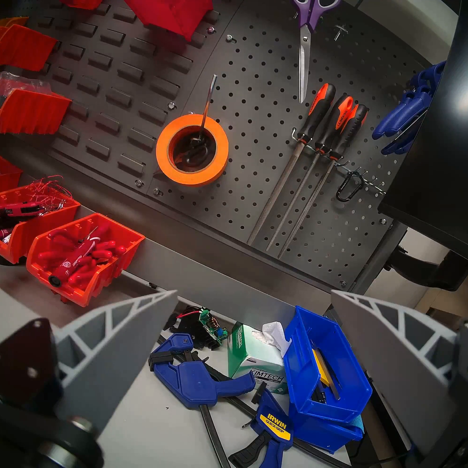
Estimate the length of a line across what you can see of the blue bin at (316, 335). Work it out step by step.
Real size ≈ 19.4 cm
Opposite edges: (292, 318), (344, 422)
Size in pixels = sqrt((344 - 292)^2 + (422 - 318)^2) = 116 px
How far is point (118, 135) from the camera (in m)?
0.393
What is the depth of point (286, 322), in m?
0.465
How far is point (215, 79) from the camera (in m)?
0.368
